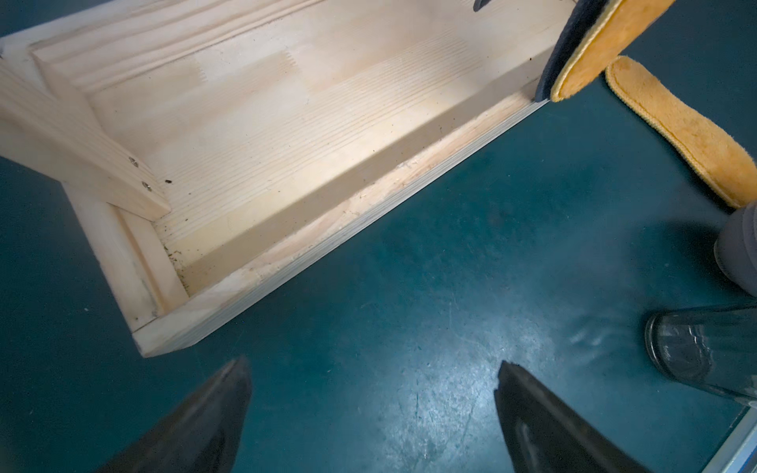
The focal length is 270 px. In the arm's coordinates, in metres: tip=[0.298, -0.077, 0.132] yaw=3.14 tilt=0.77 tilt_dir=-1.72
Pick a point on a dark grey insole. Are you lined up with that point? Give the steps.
Dark grey insole: pixel (567, 49)
Spot straight below the gripper: (354, 341)
Offset right in the picture ≈ 0.136 m
Offset up in the picture ≈ 0.180 m
Picture right, in the arm's axes = (cos(yaw), sin(yaw)) = (cos(3.14), sin(3.14)) = (-1.000, 0.002)
Picture up, in the arm's axes = (-sin(yaw), cos(yaw)) = (-0.002, -1.000)
Move = offset right × picture right + offset up × picture up = 0.136 × (-1.000, 0.002) + 0.180 × (-0.002, -1.000) = (-0.136, -0.180) m
New position = tip + move = (0.298, -0.077) + (-0.136, -0.180) = (0.162, -0.257) m
Distance to move = √((-0.136)² + (-0.180)²) = 0.226 m
Lined up (within 0.02 m)? 0.226 ≥ 0.02, so no
